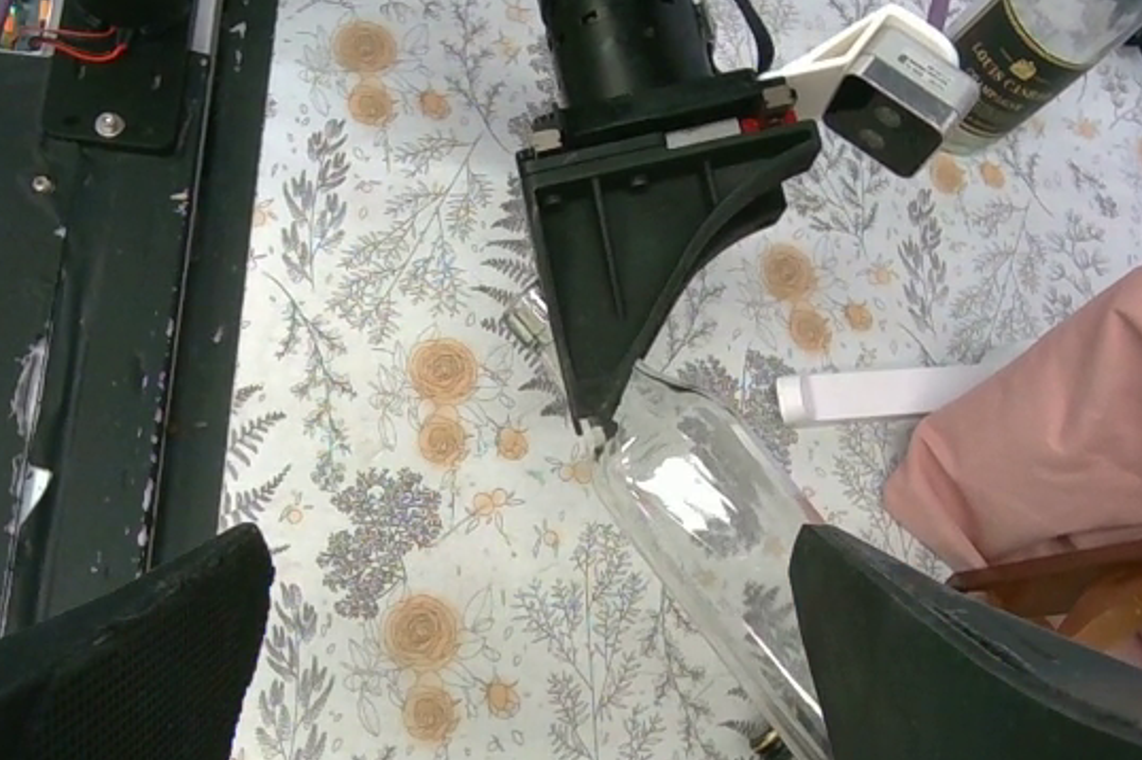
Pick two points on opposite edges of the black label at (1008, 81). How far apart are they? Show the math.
Physical size ≈ 7.0 cm
Edge pixels: (961, 34), (1036, 109)
Size in pixels = √((1036 − 961)² + (109 − 34)²) = 106 px
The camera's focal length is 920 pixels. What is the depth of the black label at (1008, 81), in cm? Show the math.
Distance = focal length × physical size / size in pixels = 920 × 7.0 / 106 = 60.8 cm
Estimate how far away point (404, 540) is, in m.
0.499
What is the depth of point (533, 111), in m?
0.589
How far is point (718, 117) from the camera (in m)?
0.315
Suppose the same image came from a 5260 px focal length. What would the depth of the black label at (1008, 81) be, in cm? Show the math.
Distance = focal length × physical size / size in pixels = 5260 × 7.0 / 106 = 347.4 cm
